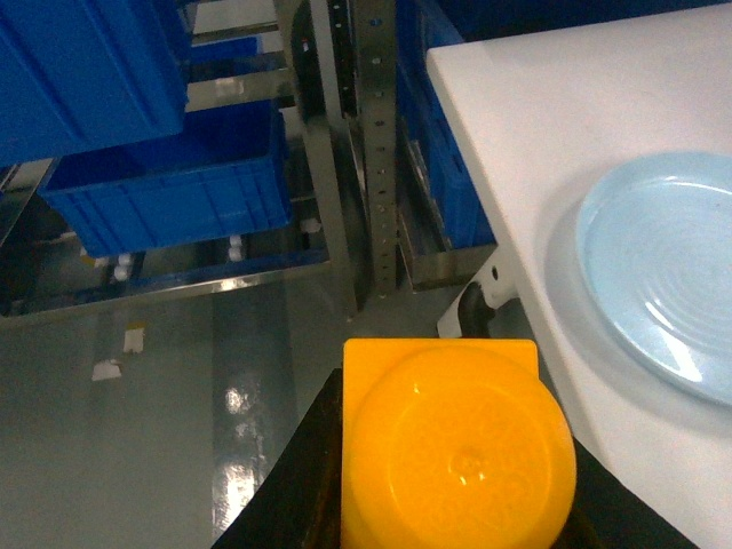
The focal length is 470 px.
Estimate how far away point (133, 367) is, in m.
1.081
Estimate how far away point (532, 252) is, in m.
0.304
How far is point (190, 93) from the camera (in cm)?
52.0
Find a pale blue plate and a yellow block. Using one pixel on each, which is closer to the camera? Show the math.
Pale blue plate: at (654, 223), depth ≈ 30.4 cm
Yellow block: at (459, 451), depth ≈ 6.2 cm
Depths: 6.2 < 30.4
Closer: yellow block
